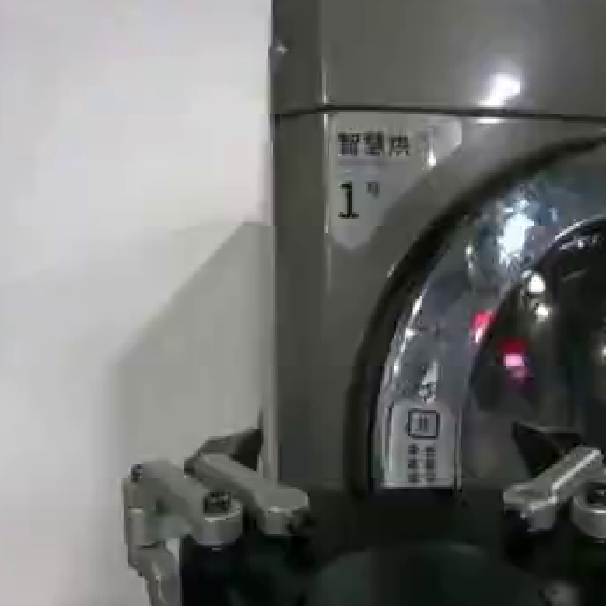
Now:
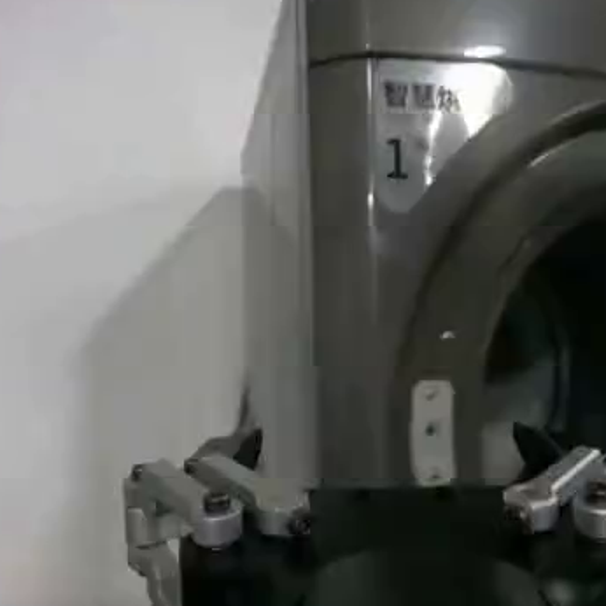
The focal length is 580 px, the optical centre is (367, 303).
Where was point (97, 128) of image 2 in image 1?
[131, 168]
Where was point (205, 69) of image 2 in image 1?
[231, 111]
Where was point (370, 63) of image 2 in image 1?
[327, 116]
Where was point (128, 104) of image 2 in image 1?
[160, 145]
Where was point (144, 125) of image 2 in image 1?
[174, 164]
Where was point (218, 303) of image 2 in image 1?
[239, 330]
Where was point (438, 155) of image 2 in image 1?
[389, 196]
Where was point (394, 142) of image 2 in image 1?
[347, 186]
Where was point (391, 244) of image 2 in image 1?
[343, 276]
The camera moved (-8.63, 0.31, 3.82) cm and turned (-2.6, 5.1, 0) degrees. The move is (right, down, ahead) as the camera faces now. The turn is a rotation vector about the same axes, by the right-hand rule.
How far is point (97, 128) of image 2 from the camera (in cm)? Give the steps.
Same point in image 1: (131, 168)
Lens distortion: small
Without the rotation = (131, 168) rotated by (2.6, -5.1, 0) degrees = (65, 134)
Disparity in x = 65 - 97 = -32 px
Pixels from centre = 65 - 367 = -302 px
Depth = (focal length * move right - pixels from centre * move ahead) / disparity = (580 * (-8.63) - (-302) * 3.82) / (-32) = (-5005.4 - (-1153.64)) / (-32) = -3851.76 / (-32) = 120.4 cm
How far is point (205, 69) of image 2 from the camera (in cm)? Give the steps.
Same point in image 1: (231, 111)
Lens distortion: small
Without the rotation = (231, 111) rotated by (2.6, -5.1, 0) degrees = (172, 76)
Disparity in x = 172 - 205 = -33 px
Pixels from centre = 172 - 367 = -195 px
Depth = (focal length * move right - pixels from centre * move ahead) / disparity = (580 * (-8.63) - (-195) * 3.82) / (-33) = (-5005.4 - (-744.9)) / (-33) = -4260.5 / (-33) = 129.1 cm
